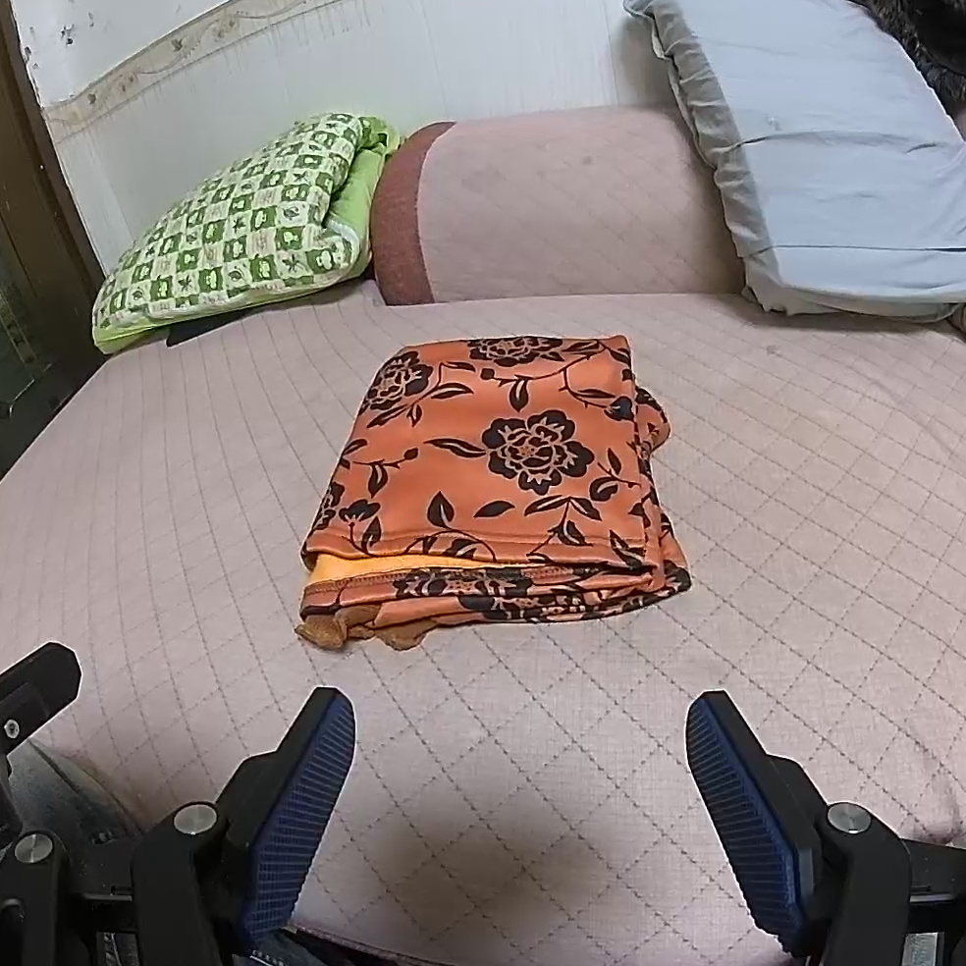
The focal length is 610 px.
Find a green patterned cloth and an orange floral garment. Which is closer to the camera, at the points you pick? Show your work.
Green patterned cloth: pixel (276, 227), depth ≈ 73.6 cm
Orange floral garment: pixel (489, 489), depth ≈ 40.1 cm
Compare the depths: 40.1 < 73.6
Closer to the camera: orange floral garment
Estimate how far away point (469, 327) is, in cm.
71.4
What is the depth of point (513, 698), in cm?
33.6
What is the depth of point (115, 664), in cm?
39.3
